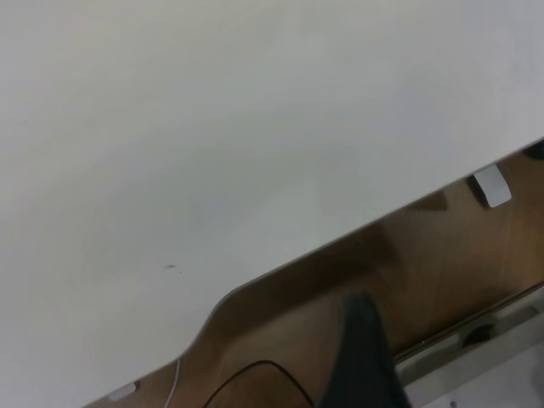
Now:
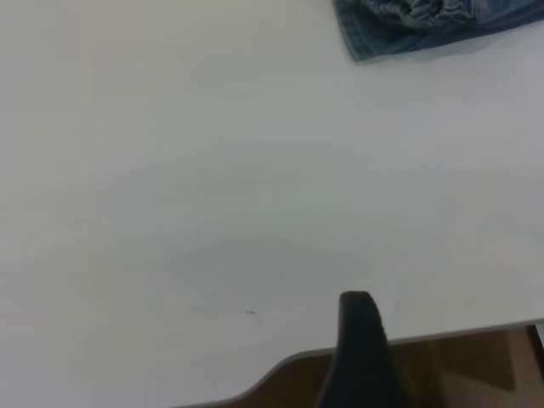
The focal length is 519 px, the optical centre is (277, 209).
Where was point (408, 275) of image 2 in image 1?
[328, 191]
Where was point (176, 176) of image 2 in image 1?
[49, 153]
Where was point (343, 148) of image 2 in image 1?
[225, 68]
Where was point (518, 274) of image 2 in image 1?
[430, 156]
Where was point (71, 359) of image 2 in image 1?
[12, 388]
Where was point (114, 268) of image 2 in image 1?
[18, 278]
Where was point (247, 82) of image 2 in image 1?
[92, 15]
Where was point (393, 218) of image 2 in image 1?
[299, 134]
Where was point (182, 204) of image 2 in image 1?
[68, 184]
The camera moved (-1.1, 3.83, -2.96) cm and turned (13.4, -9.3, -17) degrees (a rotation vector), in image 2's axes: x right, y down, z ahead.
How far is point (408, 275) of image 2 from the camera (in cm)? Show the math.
In image 1: (328, 191)
Lens distortion: small
Without the rotation = (328, 191) rotated by (-13.4, 9.3, 17) degrees = (401, 343)
Parallax in y = 343 - 275 = 68 px
Pixels from centre = 343 - 209 = 134 px
Depth = (focal length · move down - pixels from centre · move ahead) / parallax = (519 · 3.83 - 134 · (-2.96)) / 68 = (1987.77 - (-396.64)) / 68 = 2384.41 / 68 = 35.1 cm
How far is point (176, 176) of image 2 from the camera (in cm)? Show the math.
In image 1: (49, 153)
Lens distortion: small
Without the rotation = (49, 153) rotated by (-13.4, 9.3, 17) degrees = (152, 225)
Parallax in y = 225 - 176 = 49 px
Pixels from centre = 225 - 209 = 16 px
Depth = (focal length · move down - pixels from centre · move ahead) / parallax = (519 · 3.83 - 16 · (-2.96)) / 49 = (1987.77 - (-47.36)) / 49 = 2035.13 / 49 = 41.5 cm
